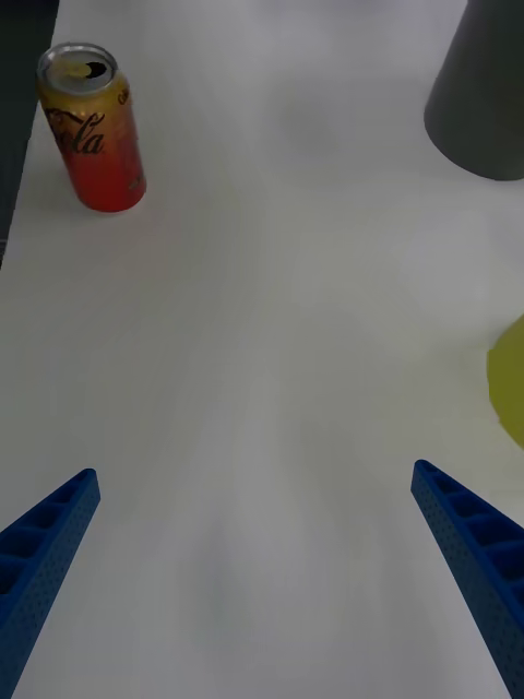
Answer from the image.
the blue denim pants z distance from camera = not in view
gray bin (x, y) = [481, 97]
